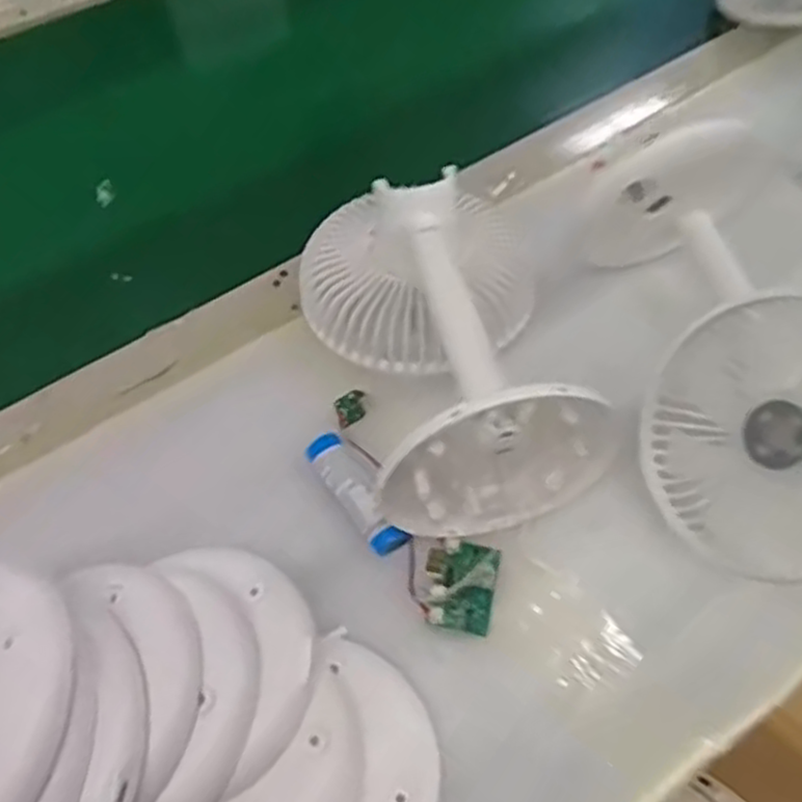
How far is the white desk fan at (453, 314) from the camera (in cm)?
39.8
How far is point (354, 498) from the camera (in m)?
0.385
